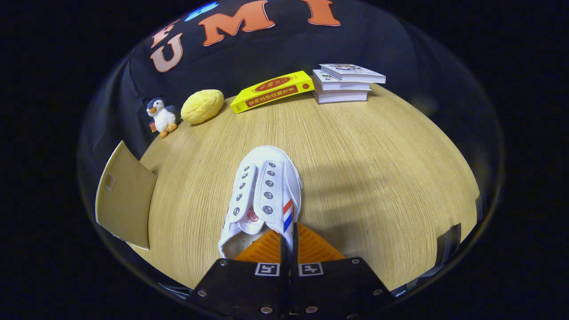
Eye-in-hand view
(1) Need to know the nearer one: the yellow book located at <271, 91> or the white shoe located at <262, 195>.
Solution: white shoe
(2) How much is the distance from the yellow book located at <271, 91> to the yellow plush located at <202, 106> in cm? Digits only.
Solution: 24.5
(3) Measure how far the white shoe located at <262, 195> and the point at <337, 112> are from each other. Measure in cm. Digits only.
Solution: 30.9
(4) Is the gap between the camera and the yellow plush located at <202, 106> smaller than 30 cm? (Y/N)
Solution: N.
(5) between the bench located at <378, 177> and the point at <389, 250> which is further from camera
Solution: bench located at <378, 177>
